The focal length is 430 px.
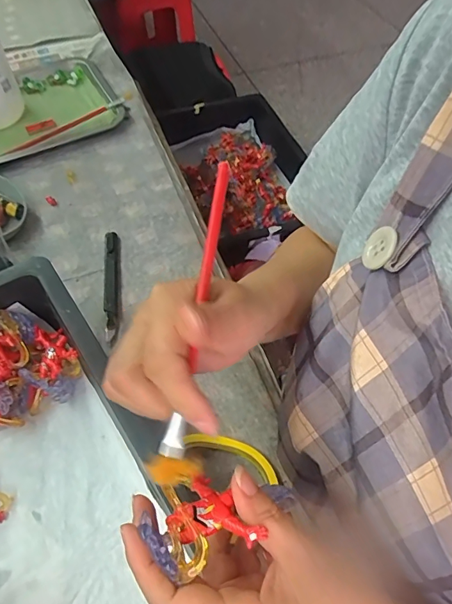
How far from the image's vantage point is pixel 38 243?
52.9 centimetres

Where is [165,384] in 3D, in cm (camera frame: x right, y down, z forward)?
(-2.7, 3.7, 18.9)

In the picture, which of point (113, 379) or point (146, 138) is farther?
point (146, 138)

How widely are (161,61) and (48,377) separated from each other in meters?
1.050

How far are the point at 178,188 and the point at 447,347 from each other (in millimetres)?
470

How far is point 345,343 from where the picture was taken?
0.271 metres

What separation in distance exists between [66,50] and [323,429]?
2.568ft

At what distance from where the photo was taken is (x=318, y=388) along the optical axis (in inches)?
11.16

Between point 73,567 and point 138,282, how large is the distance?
0.294 meters

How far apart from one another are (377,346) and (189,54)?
120.7 cm

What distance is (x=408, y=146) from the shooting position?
254 millimetres

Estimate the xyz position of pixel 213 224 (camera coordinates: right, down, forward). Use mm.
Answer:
(-7, -38, 228)

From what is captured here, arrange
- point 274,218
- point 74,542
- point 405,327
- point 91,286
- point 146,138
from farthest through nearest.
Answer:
point 274,218, point 146,138, point 91,286, point 74,542, point 405,327

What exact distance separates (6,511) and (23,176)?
43.9 cm

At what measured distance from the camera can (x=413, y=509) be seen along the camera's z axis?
8.60 inches

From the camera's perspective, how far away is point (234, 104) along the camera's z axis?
1.062 m

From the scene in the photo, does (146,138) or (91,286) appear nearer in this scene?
(91,286)

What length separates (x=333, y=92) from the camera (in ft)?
6.594

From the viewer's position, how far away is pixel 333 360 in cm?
27.6

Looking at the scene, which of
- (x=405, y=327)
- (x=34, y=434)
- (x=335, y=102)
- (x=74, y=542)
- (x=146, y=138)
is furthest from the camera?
(x=335, y=102)

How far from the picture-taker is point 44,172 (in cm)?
60.6

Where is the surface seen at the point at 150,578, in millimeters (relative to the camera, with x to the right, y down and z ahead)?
(-34, 123, 178)

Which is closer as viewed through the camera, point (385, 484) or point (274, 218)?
point (385, 484)
